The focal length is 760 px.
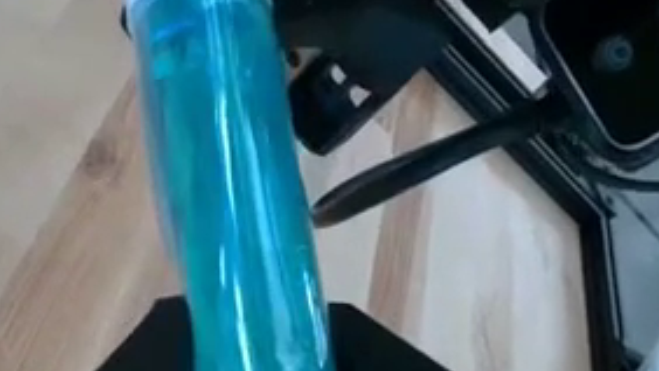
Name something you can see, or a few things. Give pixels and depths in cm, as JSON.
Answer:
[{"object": "bottle", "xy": [241, 306], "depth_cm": 8.6}]

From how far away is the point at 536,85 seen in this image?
741mm

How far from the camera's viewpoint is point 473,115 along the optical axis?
2.081 feet

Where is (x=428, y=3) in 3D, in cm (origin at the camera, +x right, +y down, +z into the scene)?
(2.1, -4.1, 18.0)

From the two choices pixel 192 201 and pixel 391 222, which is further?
pixel 391 222

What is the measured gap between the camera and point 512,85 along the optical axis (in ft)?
2.21

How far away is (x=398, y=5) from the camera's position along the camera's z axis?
6.72 inches

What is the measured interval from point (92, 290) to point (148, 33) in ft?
0.68

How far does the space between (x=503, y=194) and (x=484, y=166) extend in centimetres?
2.6

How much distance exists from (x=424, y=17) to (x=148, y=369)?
120mm

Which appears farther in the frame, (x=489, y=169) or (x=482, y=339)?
(x=489, y=169)

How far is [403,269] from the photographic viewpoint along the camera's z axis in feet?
1.52

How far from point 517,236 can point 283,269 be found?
1.735 ft

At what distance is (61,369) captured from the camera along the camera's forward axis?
0.26m

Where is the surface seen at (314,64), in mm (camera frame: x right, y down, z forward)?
(-5, -36, 229)

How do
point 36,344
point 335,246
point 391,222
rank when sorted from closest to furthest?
point 36,344 < point 335,246 < point 391,222

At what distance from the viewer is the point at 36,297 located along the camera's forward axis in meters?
0.27

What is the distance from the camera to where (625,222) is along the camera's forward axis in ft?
11.51
